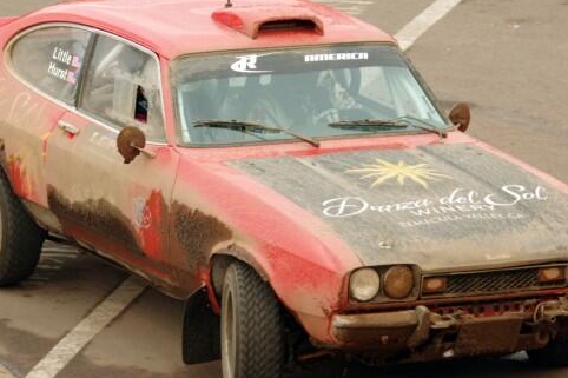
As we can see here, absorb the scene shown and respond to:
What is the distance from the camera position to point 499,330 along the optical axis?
17113 mm

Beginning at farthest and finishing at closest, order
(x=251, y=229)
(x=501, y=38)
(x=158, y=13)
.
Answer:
(x=501, y=38)
(x=158, y=13)
(x=251, y=229)

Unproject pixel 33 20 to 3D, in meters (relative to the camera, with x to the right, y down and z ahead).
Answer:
(-1.44, -0.97, 21.86)

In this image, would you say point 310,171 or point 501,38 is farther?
point 501,38

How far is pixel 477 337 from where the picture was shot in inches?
672

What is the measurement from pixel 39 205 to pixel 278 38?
1.77 metres

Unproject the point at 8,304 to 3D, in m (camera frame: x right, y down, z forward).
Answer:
(-1.55, 0.65, 21.47)

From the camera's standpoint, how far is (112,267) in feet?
75.5

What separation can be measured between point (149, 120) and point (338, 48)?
122 centimetres

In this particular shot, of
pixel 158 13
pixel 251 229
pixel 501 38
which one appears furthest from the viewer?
pixel 501 38

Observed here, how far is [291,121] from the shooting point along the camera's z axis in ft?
63.9

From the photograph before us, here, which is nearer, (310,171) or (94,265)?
(310,171)

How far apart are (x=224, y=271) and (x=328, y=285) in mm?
1437

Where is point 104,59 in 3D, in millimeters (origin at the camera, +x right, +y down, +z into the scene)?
(-969, -699, 20499)

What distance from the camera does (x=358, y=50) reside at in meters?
20.3

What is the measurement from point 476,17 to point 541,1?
3.95 ft

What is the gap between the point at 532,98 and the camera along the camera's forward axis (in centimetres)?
3099

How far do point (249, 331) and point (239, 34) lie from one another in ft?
10.5

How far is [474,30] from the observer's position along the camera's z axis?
115 ft

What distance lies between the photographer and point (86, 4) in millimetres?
21797

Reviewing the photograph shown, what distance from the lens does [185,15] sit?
20.8m

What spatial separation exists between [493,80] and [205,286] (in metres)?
13.9

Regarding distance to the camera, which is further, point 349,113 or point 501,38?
point 501,38
